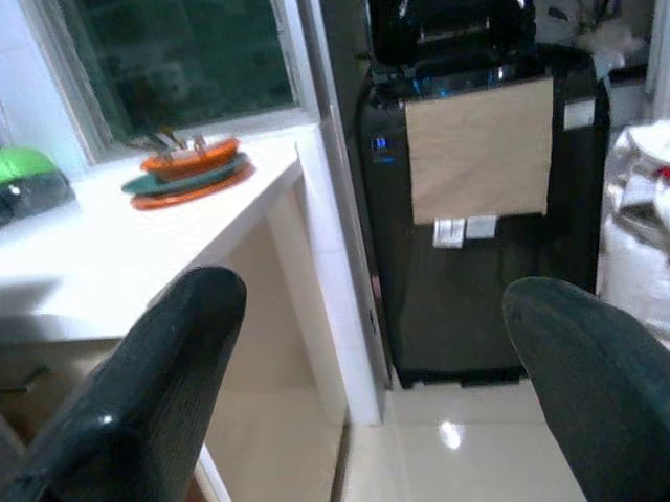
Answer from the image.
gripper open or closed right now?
open, fingers wide apart

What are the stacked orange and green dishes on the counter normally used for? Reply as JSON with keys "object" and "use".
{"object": "stacked dishes", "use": "holding or serving food"}

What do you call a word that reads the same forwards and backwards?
a palindrome

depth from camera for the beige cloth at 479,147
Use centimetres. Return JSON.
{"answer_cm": 94.0}

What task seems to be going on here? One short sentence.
No clear task is visible yet; the gripper is just facing a room with a counter and a black appliance.

